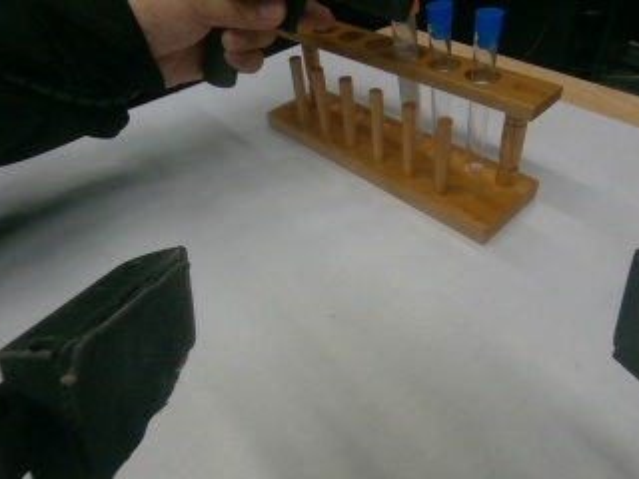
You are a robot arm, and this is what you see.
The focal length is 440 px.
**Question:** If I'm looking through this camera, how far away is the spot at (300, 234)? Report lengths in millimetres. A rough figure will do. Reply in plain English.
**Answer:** 309 mm from the camera.

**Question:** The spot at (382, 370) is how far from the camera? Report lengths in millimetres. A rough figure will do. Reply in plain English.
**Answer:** Somewhere near 226 mm.

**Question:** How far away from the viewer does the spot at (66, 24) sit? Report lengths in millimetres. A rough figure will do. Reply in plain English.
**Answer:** About 269 mm from the camera.

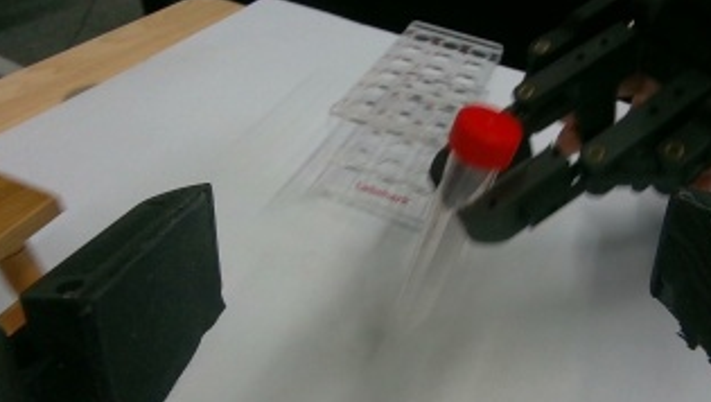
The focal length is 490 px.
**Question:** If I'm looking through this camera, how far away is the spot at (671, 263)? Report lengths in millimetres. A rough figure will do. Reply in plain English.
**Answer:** 81 mm from the camera.

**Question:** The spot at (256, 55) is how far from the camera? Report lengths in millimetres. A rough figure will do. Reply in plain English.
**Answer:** Somewhere near 486 mm.

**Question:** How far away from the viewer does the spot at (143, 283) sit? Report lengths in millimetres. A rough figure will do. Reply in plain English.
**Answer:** About 72 mm from the camera.

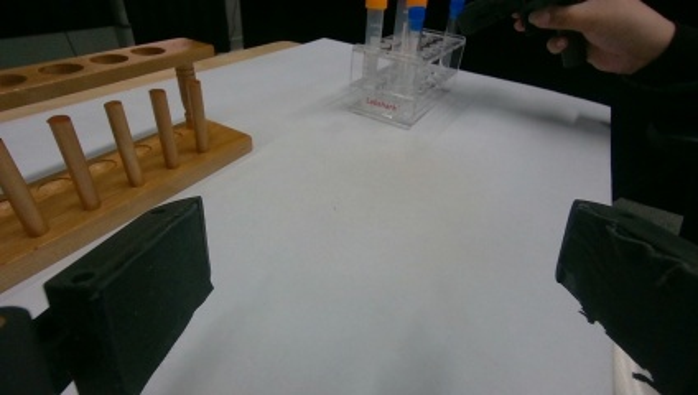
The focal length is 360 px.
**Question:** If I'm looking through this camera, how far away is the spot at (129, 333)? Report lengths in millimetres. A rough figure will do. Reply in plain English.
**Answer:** 62 mm from the camera.

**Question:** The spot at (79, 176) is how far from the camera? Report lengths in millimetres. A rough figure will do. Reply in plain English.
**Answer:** Somewhere near 207 mm.

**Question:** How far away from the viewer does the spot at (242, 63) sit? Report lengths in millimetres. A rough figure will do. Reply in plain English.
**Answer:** About 538 mm from the camera.

